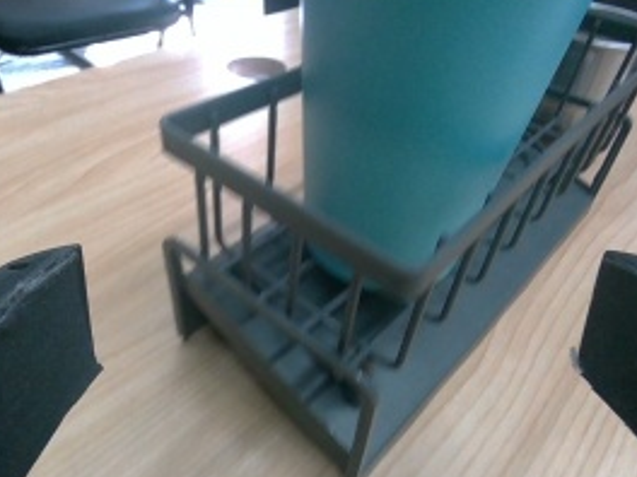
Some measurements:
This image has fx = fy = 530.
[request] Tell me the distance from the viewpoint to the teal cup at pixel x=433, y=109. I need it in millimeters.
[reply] Approx. 133 mm.
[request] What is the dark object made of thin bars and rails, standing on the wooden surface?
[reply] It is a wire rack or basket with a tray under it.
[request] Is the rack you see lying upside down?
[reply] No, it's upright.
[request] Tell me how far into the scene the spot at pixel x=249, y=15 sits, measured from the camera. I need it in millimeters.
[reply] Approx. 2058 mm.
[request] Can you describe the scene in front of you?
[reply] A dark grey wire rack with a tray under it stands on a light wood-grain surface, holding a teal cup-like container. Another pale object is partly visible toward the back of the rack, and part of a dark seat shows in the background. The dark fingers of your gripper are at the left and right edges.
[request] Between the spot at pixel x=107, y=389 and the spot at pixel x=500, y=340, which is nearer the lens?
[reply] The spot at pixel x=107, y=389.
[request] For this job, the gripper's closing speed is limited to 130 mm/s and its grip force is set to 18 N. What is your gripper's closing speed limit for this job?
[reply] The closing speed limit is 130 mm/s.
